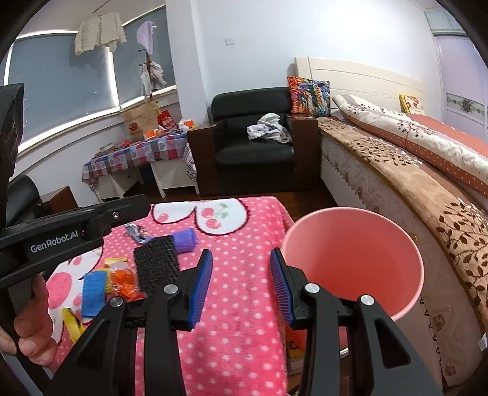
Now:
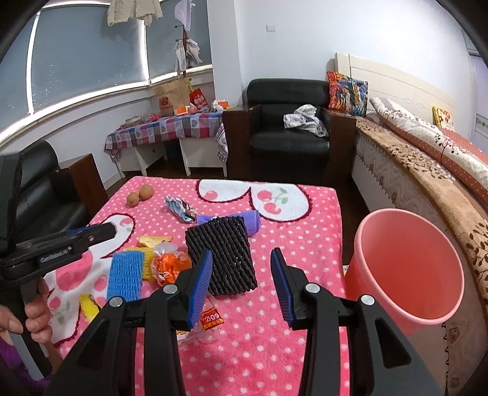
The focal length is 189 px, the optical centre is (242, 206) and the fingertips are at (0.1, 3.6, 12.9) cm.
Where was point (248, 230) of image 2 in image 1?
[184, 246]
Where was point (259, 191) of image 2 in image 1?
[203, 209]
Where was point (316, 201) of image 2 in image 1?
[254, 211]
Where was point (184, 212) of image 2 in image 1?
[138, 235]
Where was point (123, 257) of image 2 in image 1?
[92, 277]
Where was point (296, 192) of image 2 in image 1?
[236, 206]
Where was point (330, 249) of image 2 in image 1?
[260, 256]
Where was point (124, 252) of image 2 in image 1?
[93, 273]
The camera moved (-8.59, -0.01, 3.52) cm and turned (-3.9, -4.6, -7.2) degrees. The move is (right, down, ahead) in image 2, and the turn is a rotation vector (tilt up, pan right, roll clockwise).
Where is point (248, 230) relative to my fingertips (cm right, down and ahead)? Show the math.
Same point in image 1: (184, 246)
Lens distortion: small
Corrected for the turn = (184, 246) rotated by (3.9, 4.6, 7.2) degrees = (197, 226)
Shift in x = 197 − 248 = -51 px
Pixels from centre = 197 − 242 = -45 px
Depth = (focal length × move right − pixels from centre × move ahead) ÷ shift = (189 × (-8.59) − (-45) × 3.52) ÷ (-51) = (-1623.51 − (-158.4)) ÷ (-51) = -1465.11 ÷ (-51) = 28.7 cm
Right of the camera = (x − centre x) × depth ÷ focal length = (248 − 242) × 28.7 ÷ 189 = 0.9 cm
Down from the camera = (y − centre y) × depth ÷ focal length = (230 − 206) × 28.7 ÷ 189 = 3.6 cm
From the fingertips = (right, down, depth) − fingertips = (0.9, 3.6, 28.7) − (0.1, 3.6, 12.9) = (0.8, 0.0, 15.8) cm
If I closed now, would that point be between the fingertips? no
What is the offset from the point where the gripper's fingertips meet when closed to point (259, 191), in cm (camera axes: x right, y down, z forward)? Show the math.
Same point in image 1: (203, 209)
Lens distortion: small
Corrected for the turn = (203, 209) rotated by (3.9, 4.6, 7.2) degrees = (219, 192)
Shift in x = 219 − 259 = -40 px
Pixels from centre = 219 − 242 = -23 px
Depth = (focal length × move right − pixels from centre × move ahead) ÷ shift = (189 × (-8.59) − (-23) × 3.52) ÷ (-40) = (-1623.51 − (-80.96)) ÷ (-40) = -1542.55 ÷ (-40) = 38.6 cm
Right of the camera = (x − centre x) × depth ÷ focal length = (259 − 242) × 38.6 ÷ 189 = 3.5 cm
Down from the camera = (y − centre y) × depth ÷ focal length = (191 − 206) × 38.6 ÷ 189 = -3.1 cm
From the fingertips = (right, down, depth) − fingertips = (3.5, -3.1, 38.6) − (0.1, 3.6, 12.9) = (3.4, -6.7, 25.7) cm
If I closed now, would that point be between the fingertips? no
